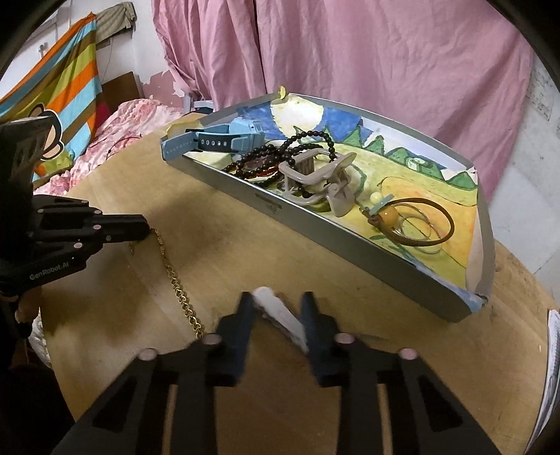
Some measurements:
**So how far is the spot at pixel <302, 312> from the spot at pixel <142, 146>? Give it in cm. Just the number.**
37.6

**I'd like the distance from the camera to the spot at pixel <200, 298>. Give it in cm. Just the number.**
13.3

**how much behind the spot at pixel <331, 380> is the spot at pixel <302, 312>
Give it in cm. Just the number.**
4.7

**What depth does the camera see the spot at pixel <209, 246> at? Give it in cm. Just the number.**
15.9

